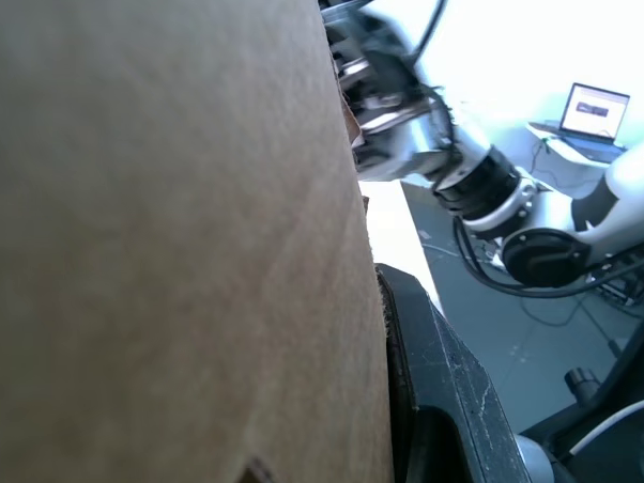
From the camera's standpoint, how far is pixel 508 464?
0.055 meters

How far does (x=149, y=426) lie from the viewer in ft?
0.118

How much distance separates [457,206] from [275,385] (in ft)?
1.097

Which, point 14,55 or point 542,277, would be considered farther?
point 542,277

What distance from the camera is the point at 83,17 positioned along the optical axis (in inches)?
1.40

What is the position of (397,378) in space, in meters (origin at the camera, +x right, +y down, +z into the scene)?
(0.011, 0.020, 0.061)

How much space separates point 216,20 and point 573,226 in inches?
14.23

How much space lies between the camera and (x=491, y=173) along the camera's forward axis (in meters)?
0.337

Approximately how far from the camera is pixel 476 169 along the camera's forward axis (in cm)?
33.3

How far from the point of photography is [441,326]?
70 mm

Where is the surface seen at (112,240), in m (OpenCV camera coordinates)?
(-0.018, 0.000, 0.035)

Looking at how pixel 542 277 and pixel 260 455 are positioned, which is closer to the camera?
pixel 260 455

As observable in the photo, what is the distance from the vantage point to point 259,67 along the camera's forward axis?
52mm

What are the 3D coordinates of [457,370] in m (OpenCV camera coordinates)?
(0.021, 0.020, 0.063)

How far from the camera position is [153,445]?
1.42 inches

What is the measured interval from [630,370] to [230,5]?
1.938 feet

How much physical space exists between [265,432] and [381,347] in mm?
25

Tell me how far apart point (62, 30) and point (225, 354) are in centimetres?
3.2

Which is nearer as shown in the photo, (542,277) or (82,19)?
(82,19)

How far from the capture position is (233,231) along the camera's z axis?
45 millimetres

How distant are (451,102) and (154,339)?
300mm
